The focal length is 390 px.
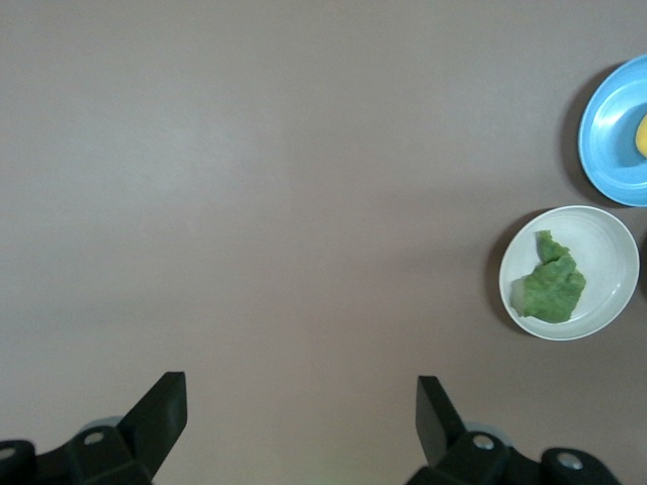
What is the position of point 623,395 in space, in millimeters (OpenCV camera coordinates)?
(468, 235, 613)

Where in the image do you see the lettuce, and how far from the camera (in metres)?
[548,289], 0.545 metres

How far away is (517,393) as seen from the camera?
61.0cm

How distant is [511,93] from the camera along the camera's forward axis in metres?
0.522

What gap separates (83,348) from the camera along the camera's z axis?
0.589m

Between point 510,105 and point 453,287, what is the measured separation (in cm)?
26.3

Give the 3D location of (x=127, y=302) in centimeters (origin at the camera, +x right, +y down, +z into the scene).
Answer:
(-29.4, 8.2, 57.5)

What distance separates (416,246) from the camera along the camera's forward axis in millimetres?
563

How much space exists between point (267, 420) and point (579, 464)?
1.933 ft

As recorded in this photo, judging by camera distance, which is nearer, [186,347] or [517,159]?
[517,159]

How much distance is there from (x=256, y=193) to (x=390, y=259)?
0.212 m

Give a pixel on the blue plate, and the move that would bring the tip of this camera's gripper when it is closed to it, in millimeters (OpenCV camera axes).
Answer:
(607, 141), offset (391, -205, 363)

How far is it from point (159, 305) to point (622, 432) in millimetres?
755

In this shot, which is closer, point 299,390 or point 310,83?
point 310,83

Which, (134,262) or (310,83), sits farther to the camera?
(134,262)

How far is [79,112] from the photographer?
1.711 feet

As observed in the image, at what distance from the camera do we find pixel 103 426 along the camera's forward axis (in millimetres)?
111

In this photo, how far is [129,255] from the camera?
561mm

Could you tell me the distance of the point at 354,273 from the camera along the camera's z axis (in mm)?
570

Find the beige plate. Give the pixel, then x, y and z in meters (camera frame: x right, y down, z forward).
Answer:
(607, 248), at (0.404, 0.002, 0.560)
